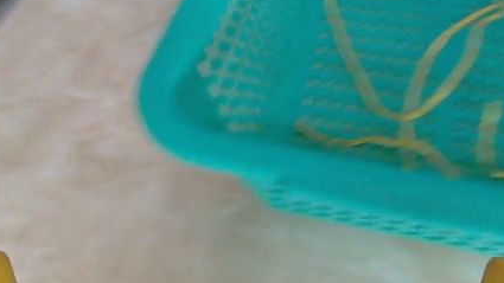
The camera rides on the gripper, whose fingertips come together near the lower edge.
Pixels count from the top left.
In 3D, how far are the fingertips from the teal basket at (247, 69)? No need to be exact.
About 161 mm straight-line.

